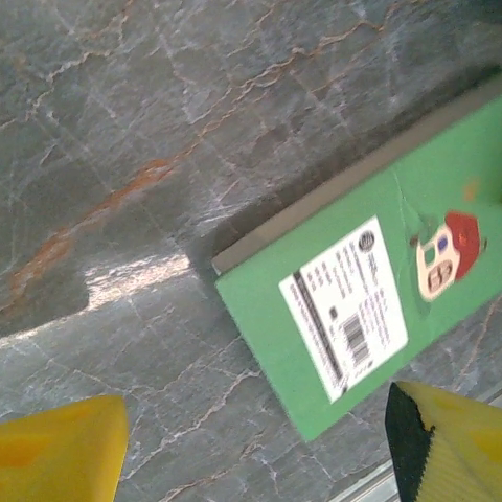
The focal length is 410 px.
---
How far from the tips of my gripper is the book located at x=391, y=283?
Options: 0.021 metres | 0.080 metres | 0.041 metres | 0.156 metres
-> 0.080 metres
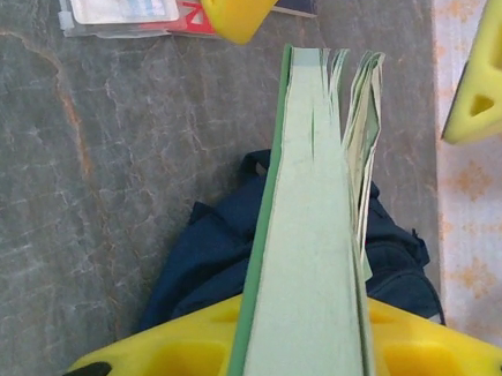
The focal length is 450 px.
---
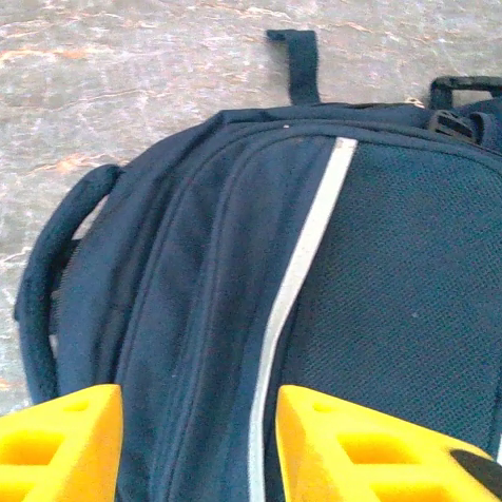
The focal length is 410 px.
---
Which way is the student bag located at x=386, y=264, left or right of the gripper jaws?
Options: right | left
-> right
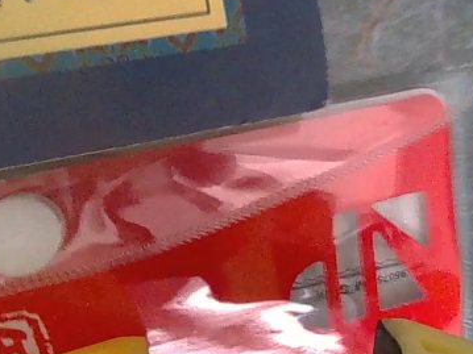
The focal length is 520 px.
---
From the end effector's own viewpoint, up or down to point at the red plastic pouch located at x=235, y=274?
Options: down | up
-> up
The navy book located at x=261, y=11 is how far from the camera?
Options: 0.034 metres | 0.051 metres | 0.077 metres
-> 0.077 metres
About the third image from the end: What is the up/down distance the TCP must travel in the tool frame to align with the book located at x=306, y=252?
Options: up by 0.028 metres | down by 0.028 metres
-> up by 0.028 metres
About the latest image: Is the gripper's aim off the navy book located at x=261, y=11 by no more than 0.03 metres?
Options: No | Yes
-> No
